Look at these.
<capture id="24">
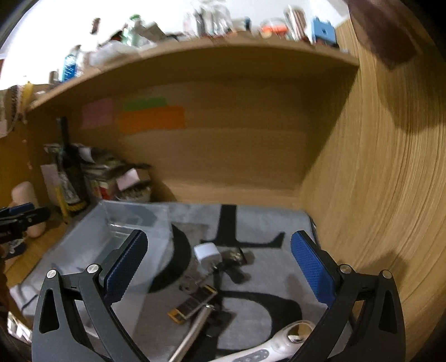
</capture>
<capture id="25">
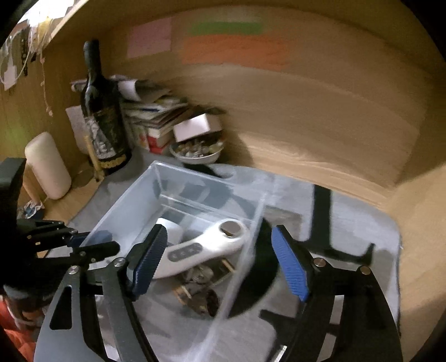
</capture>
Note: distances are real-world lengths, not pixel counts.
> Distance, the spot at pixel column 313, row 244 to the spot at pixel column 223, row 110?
approximately 0.30 metres
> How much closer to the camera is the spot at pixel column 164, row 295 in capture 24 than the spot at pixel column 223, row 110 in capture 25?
0.12 metres
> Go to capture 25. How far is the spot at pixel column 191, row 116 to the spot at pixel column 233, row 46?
approximately 0.16 metres
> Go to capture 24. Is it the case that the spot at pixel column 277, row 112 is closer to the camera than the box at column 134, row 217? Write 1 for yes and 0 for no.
0
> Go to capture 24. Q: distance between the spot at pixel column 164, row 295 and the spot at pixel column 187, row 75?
approximately 0.42 metres
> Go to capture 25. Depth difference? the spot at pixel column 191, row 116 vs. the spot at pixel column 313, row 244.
approximately 0.08 metres
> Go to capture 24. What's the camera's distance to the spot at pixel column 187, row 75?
approximately 0.32 metres
